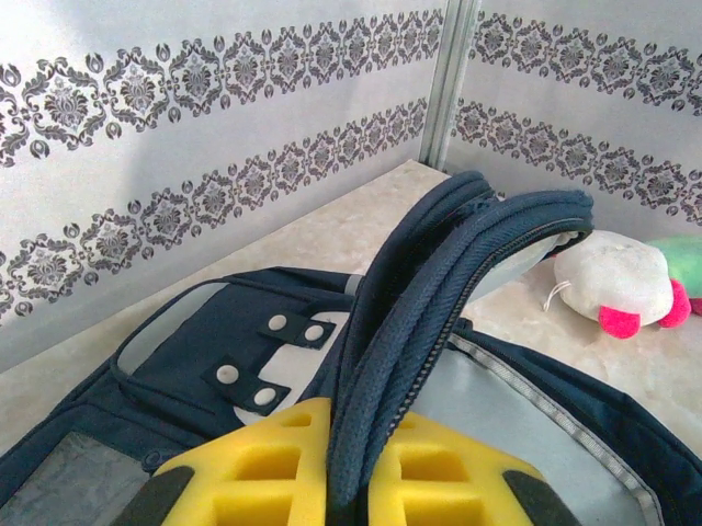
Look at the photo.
Estimate depth: the point at (406, 184).
A) 44 cm
B) 70 cm
Answer: B
Which is closer: the point at (236, 442), the point at (157, 203)?
A) the point at (236, 442)
B) the point at (157, 203)
Answer: A
Give the 3D distance separating the point at (157, 203) and the point at (574, 461).
A) 21 cm
B) 42 cm
C) 85 cm
Answer: B
Please report the distance between the lens and the point at (574, 461).
A) 26 cm
B) 47 cm
Answer: A
Give the depth of the point at (412, 241) relative to the camera.
A) 6 cm
B) 10 cm
Answer: B
Tell me how far into the scene the point at (227, 76) sits, measured from the camera.
A) 22 cm
B) 43 cm
C) 12 cm
Answer: B
